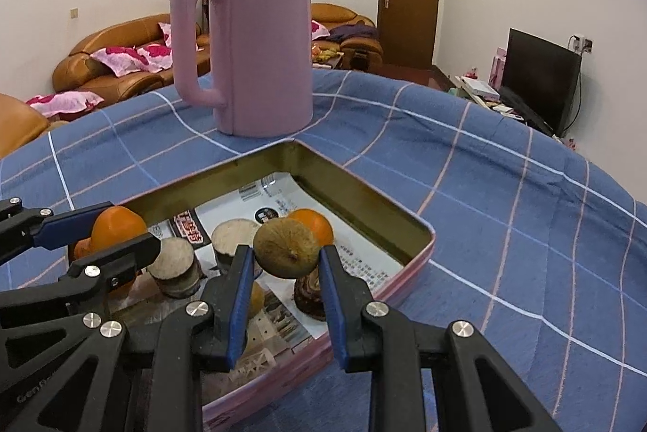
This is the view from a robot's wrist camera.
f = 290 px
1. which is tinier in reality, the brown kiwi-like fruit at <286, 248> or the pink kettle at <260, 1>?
brown kiwi-like fruit
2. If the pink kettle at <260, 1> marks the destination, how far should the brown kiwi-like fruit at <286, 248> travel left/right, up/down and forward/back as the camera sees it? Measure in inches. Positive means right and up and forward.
(-1.0, 8.5, 6.0)
